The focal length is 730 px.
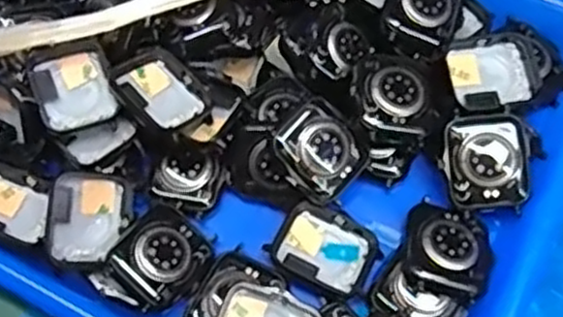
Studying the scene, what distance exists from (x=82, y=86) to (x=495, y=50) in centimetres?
19.7

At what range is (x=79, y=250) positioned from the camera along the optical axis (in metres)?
0.322

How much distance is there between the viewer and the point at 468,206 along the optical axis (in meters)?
0.328

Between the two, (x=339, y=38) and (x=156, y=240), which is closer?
(x=156, y=240)

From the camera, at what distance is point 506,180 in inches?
12.81

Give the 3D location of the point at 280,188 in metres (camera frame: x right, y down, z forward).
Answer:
(-0.001, 0.014, 0.336)

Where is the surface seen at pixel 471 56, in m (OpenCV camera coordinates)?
(0.090, -0.048, 0.349)

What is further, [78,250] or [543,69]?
[543,69]

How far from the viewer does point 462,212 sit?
329 millimetres

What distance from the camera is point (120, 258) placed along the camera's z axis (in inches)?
12.32

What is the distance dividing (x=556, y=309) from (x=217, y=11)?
20.6cm

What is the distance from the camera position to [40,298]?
1.026 feet

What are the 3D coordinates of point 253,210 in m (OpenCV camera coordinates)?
(-0.014, 0.025, 0.354)

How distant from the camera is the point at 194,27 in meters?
0.346

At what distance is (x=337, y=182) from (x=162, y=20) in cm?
11.3

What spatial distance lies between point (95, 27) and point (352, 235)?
150 millimetres

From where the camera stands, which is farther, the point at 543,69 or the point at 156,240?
the point at 543,69

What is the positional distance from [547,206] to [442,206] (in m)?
0.044

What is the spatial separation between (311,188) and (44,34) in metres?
0.138

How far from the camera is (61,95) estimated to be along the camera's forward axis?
33.7 cm

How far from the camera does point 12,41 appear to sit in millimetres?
321
